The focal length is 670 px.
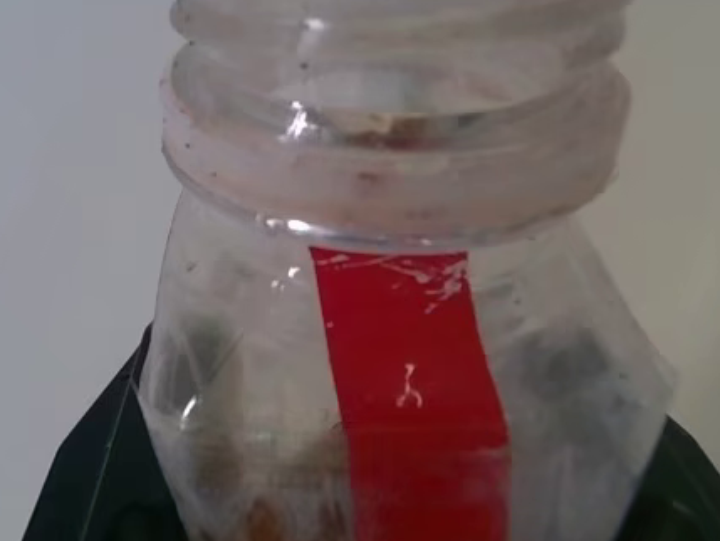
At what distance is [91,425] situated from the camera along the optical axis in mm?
78

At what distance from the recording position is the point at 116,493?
0.195 ft

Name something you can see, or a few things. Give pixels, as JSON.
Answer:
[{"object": "bottle", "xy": [396, 281]}]

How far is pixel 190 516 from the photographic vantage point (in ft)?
0.215

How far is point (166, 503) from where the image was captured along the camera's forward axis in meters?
0.061

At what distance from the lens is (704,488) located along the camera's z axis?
0.230ft
